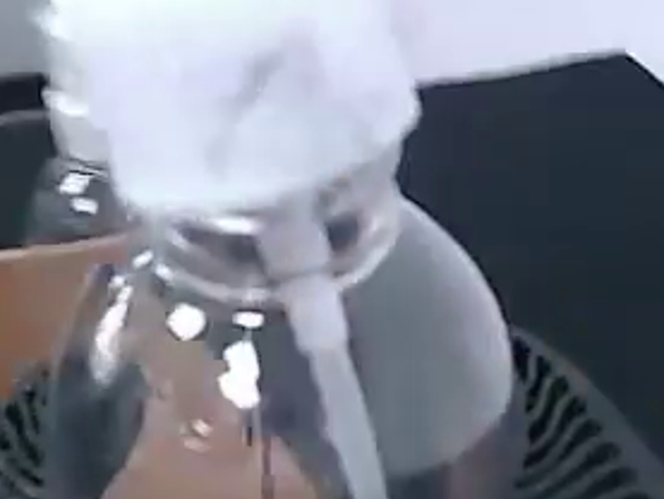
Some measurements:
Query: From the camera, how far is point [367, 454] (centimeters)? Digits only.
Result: 9.8
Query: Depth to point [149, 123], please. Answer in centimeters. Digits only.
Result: 8.3
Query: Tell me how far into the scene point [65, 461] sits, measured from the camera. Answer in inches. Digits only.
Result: 4.0
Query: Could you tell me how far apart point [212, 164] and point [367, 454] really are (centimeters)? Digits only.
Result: 3.0
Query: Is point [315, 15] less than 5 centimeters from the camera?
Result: no
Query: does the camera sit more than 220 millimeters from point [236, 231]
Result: no
